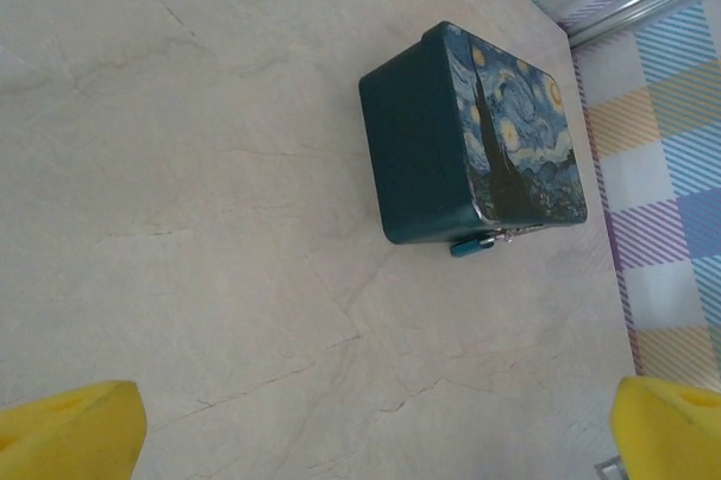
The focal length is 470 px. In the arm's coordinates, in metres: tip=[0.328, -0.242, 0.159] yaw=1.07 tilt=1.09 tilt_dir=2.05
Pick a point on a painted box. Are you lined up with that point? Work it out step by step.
Painted box: pixel (475, 137)
Spot straight below the gripper: (120, 407)
Error right in the image ≈ 0.144 m
Error up in the image ≈ 0.149 m
Image right, in the arm's axes = (cos(yaw), sin(yaw)) = (cos(1.07), sin(1.07)) = (0.480, 0.877)
Image up, in the arm's axes = (-sin(yaw), cos(yaw)) = (-0.877, 0.480)
Move = error right * image right + error up * image up = 0.144 * (0.480, 0.877) + 0.149 * (-0.877, 0.480) = (-0.062, 0.198) m
Target = tip + move = (0.328, -0.242) + (-0.062, 0.198) = (0.266, -0.044) m
Distance to move = sqrt((-0.062)^2 + 0.198^2) = 0.207 m
Lined up (within 0.02 m)? 0.207 >= 0.02, so no
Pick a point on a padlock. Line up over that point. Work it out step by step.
Padlock: pixel (471, 246)
Spot straight below the gripper: (120, 407)
Error right in the image ≈ 0.221 m
Error up in the image ≈ 0.113 m
Image right, in the arm's axes = (cos(yaw), sin(yaw)) = (cos(1.07), sin(1.07)) = (0.480, 0.877)
Image up, in the arm's axes = (-sin(yaw), cos(yaw)) = (-0.877, 0.480)
Move = error right * image right + error up * image up = 0.221 * (0.480, 0.877) + 0.113 * (-0.877, 0.480) = (0.007, 0.248) m
Target = tip + move = (0.328, -0.242) + (0.007, 0.248) = (0.335, 0.006) m
Distance to move = sqrt(0.007^2 + 0.248^2) = 0.248 m
Lined up before moving (within 0.02 m)? 0.248 >= 0.02, so no
